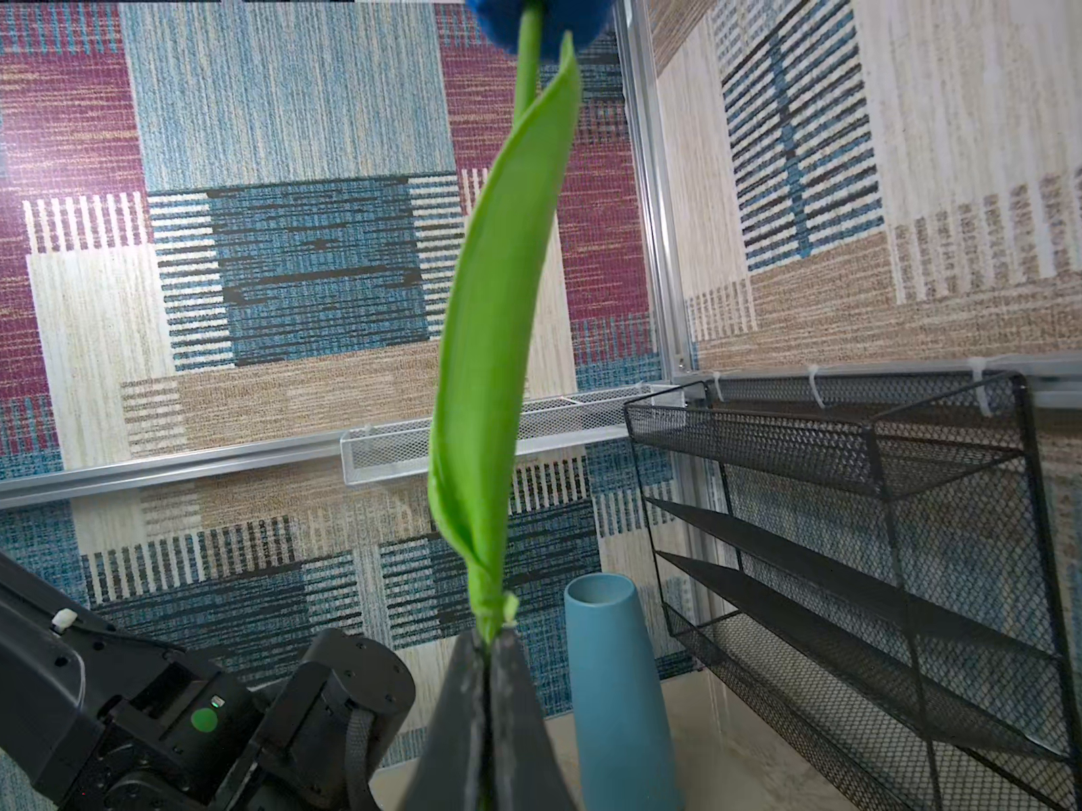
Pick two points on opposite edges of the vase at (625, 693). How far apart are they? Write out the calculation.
Physical span ≈ 8.6 cm
Edge pixels: (573, 703), (660, 687)
Span in the image = √((660 − 573)² + (703 − 687)²) = 88 px
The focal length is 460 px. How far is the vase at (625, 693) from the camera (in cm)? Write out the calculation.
Depth = focal length × physical span / span in the image = 460 × 8.6 / 88 = 45.0 cm
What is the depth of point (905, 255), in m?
0.385
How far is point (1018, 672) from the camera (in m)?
0.349
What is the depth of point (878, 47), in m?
0.373
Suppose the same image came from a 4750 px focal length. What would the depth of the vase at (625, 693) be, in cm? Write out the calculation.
Depth = focal length × physical span / span in the image = 4750 × 8.6 / 88 = 464.2 cm
